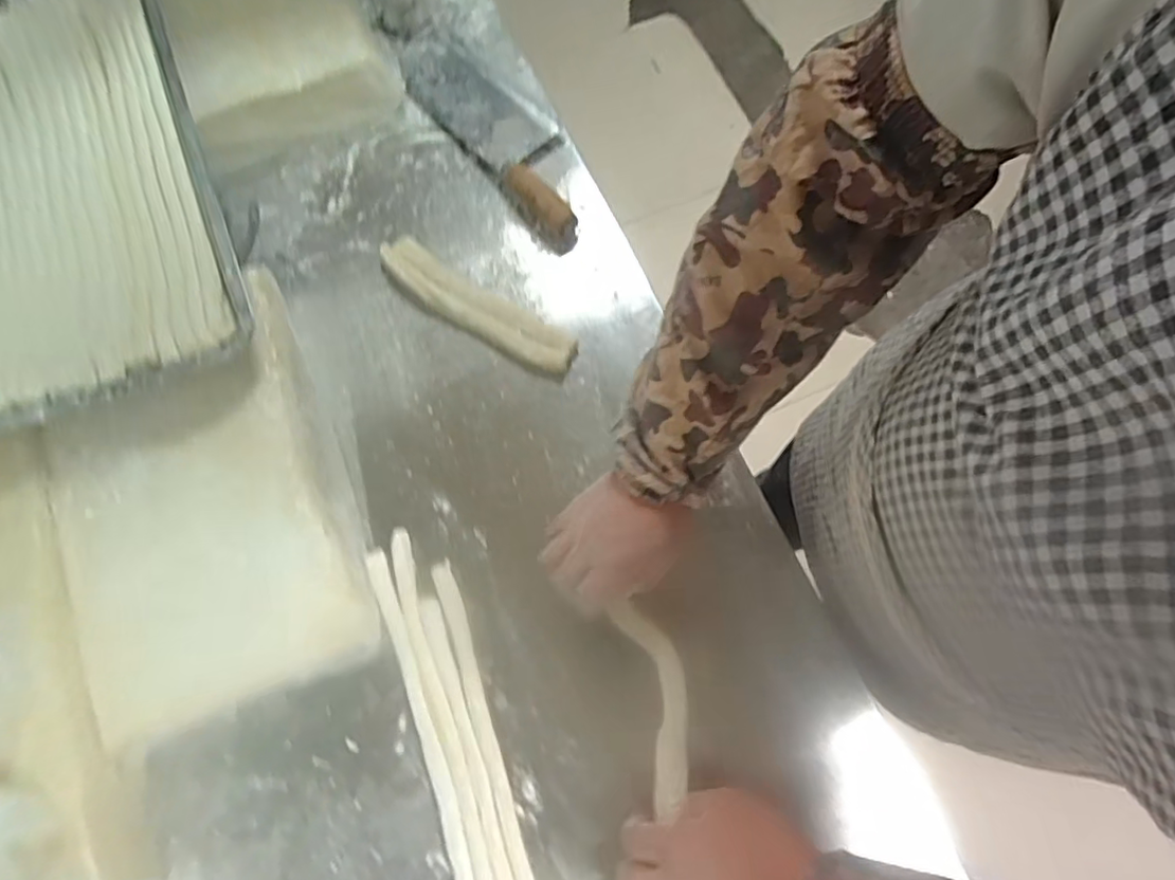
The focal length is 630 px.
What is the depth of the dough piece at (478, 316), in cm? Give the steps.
Edges: (379, 250), (571, 366)
Actual size ≈ 22.0 cm
Apparent size = √((571 − 379)² + (366 − 250)²) = 224 px
Distance from the camera = focal length × actual size / apparent size = 630 × 22.0 / 224 = 61.9 cm
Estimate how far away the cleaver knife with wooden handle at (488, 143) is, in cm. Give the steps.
Edges: (403, 42), (576, 237)
Actual size ≈ 28.3 cm
Apparent size = √((576 − 403)² + (237 − 42)²) = 261 px
Distance from the camera = focal length × actual size / apparent size = 630 × 28.3 / 261 = 68.3 cm
